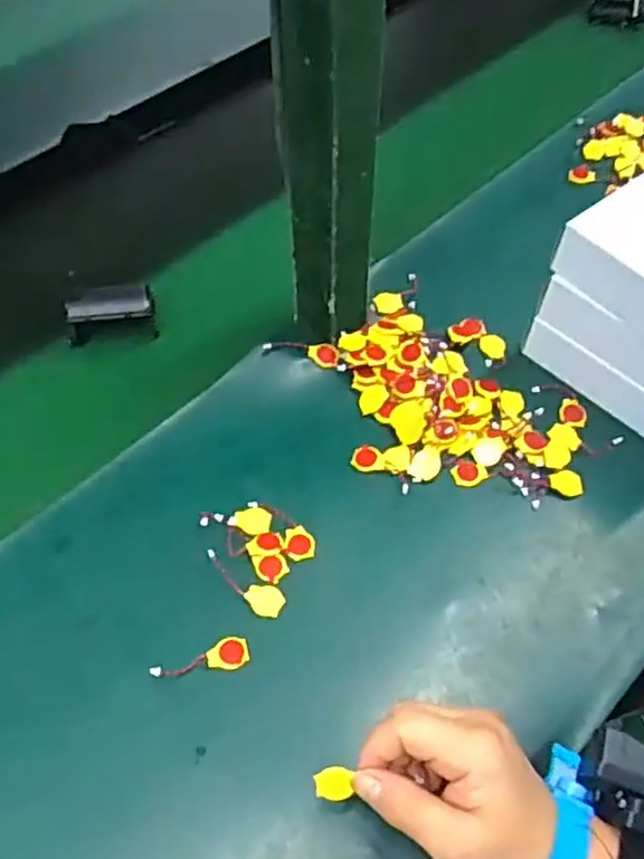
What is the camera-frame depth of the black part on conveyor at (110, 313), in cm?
59.8
